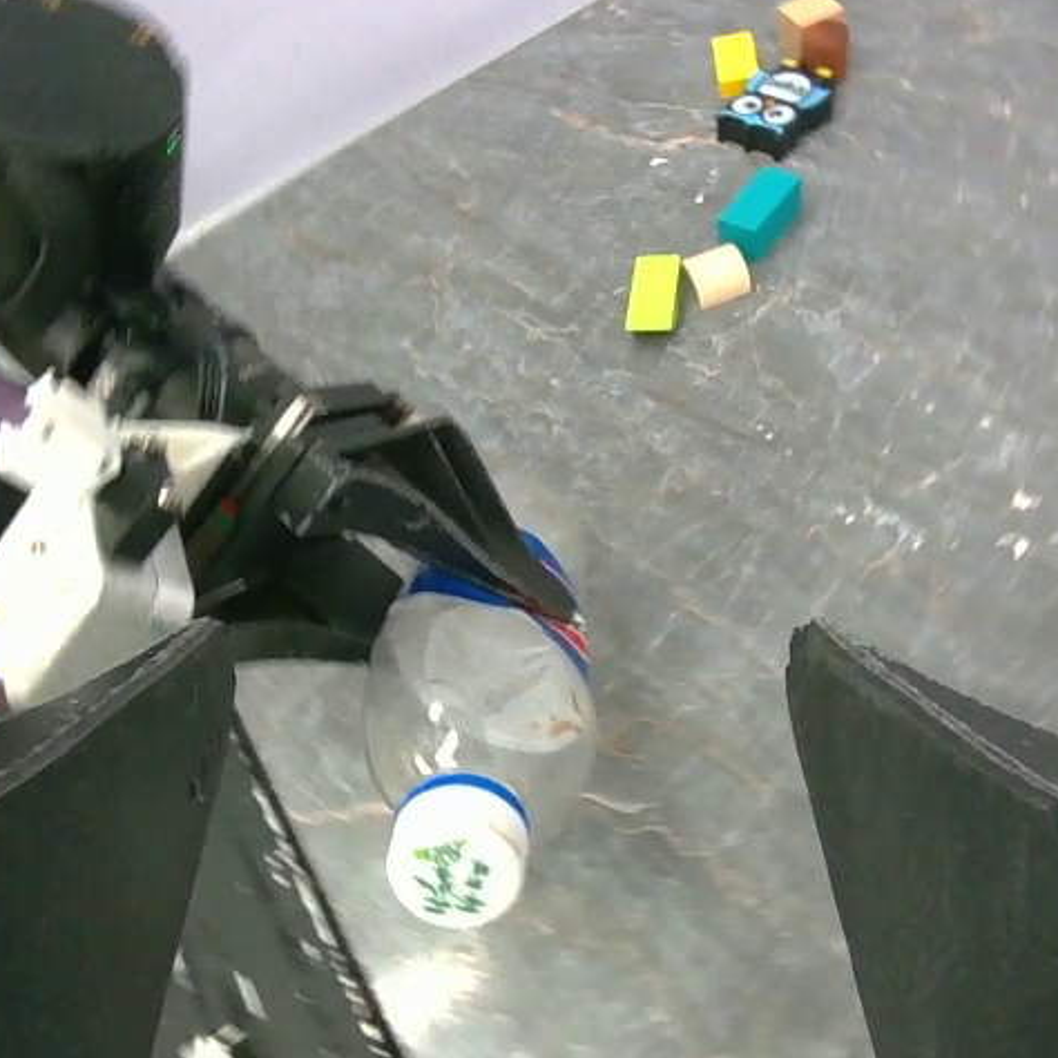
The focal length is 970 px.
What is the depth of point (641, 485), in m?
0.48
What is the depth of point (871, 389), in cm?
48.0
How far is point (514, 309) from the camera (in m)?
0.56
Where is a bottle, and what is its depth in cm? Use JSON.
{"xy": [481, 719], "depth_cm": 24.3}
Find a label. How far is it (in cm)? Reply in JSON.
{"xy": [436, 581], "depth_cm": 29.8}
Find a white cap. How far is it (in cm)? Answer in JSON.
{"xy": [463, 831], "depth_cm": 20.2}
